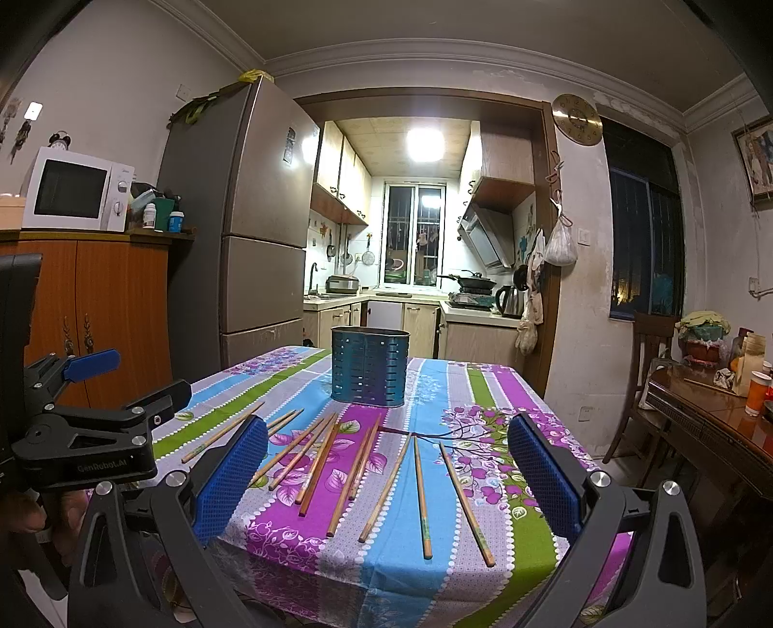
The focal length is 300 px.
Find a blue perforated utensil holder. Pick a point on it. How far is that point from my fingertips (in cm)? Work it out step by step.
Where the fingertips would meet: pixel (387, 411), depth ≈ 12.9 cm
Blue perforated utensil holder: pixel (368, 356), depth ≈ 54.8 cm
Ahead = object depth - fingertip depth = 54.8 - 12.9 = 41.9 cm
Right of the fingertips ≈ -3.1 cm
Down from the fingertips ≈ 1.4 cm
Distance = √(ahead² + right² + down²) = √(41.9² + (-3.1)² + 1.4²) = 42.0 cm
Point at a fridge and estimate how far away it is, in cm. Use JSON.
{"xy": [240, 168], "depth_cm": 85.8}
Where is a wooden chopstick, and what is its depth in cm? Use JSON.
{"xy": [487, 554], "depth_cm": 19.9}
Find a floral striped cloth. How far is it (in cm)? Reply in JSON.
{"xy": [275, 554], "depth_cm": 20.8}
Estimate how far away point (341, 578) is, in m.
0.198
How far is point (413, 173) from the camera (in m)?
3.311
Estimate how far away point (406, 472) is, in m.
0.348
